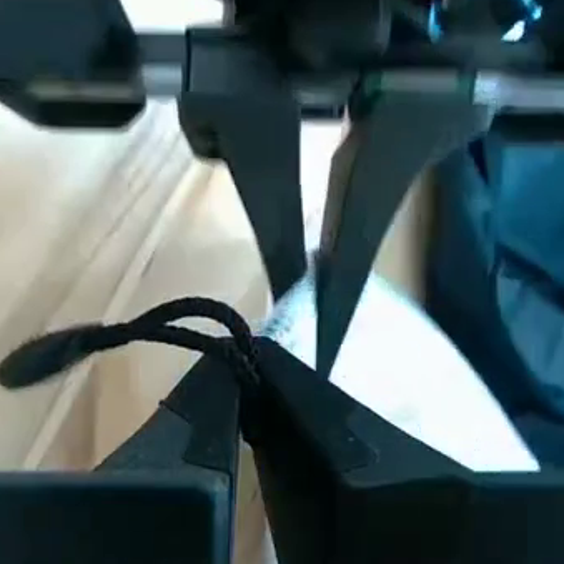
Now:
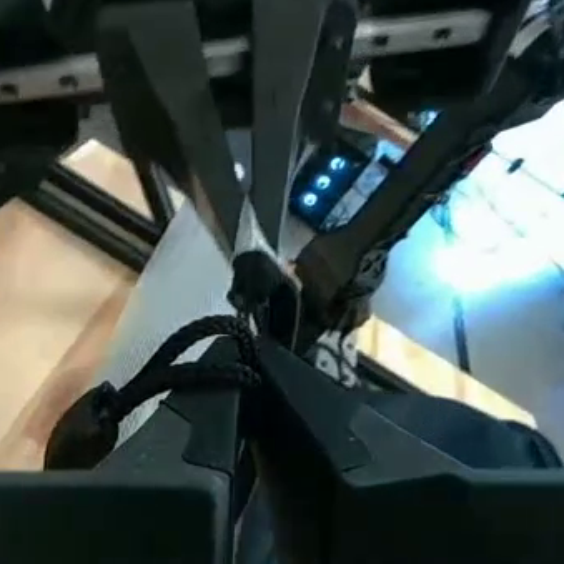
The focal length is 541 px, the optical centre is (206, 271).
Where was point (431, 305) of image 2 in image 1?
hidden
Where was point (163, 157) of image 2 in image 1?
moved
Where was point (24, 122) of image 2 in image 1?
moved
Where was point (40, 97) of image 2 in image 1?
moved
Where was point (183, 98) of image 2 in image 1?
moved
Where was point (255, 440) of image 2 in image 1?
on the gripper
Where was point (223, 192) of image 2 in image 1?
moved
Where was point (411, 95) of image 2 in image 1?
moved
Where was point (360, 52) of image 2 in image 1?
moved
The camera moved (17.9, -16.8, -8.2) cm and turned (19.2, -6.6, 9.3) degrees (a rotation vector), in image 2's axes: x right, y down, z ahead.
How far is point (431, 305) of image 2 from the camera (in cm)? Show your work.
Same point in image 1: hidden, so can't triangulate
Depth ~ 293.2 cm
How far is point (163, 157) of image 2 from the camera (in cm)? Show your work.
Same point in image 1: it moved, so can't triangulate
Depth ~ 15.5 cm
